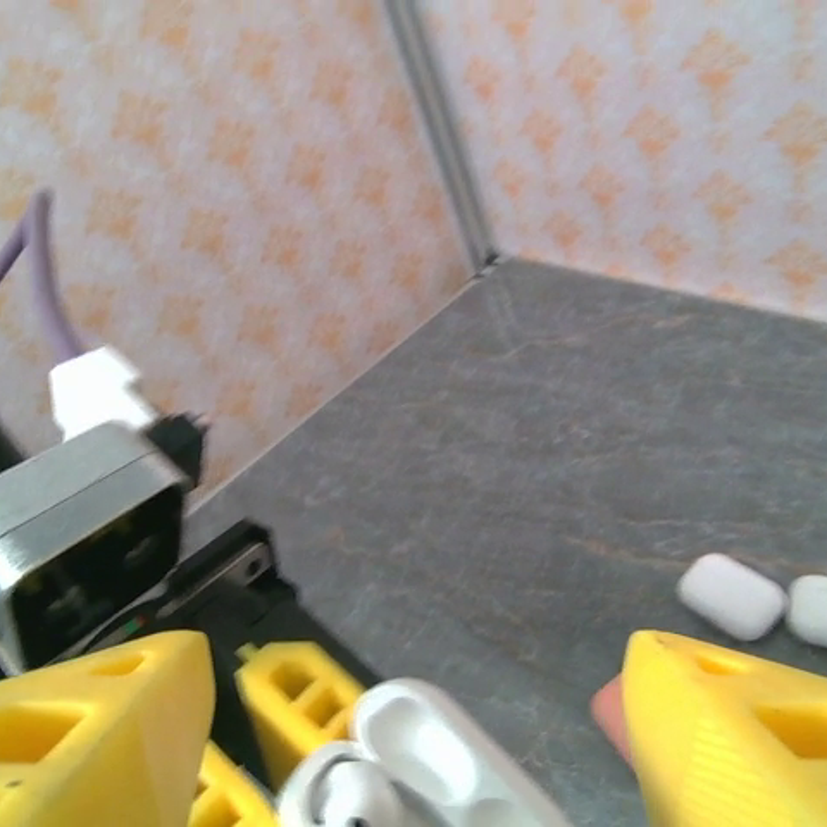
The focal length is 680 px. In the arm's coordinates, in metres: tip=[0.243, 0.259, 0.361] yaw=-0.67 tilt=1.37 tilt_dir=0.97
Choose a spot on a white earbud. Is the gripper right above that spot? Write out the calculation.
White earbud: pixel (357, 793)
Going straight down, the gripper lands: below the picture
Error right in the picture ≈ -0.032 m
Error up in the picture ≈ 0.007 m
Picture right, in the arm's axes = (cos(yaw), sin(yaw)) = (cos(-0.67), sin(-0.67)) = (0.784, -0.621)
Picture up, in the arm's axes = (-sin(yaw), cos(yaw)) = (0.621, 0.784)
Move = error right · picture right + error up · picture up = -0.032 · (0.784, -0.621) + 0.007 · (0.621, 0.784) = (-0.021, 0.025) m
Goal = tip + move = (0.243, 0.259) + (-0.021, 0.025) = (0.222, 0.284) m
Length of the move = √((-0.021)² + 0.025²) = 0.033 m
Lined up (within 0.02 m)? 0.033 ≥ 0.02, so no
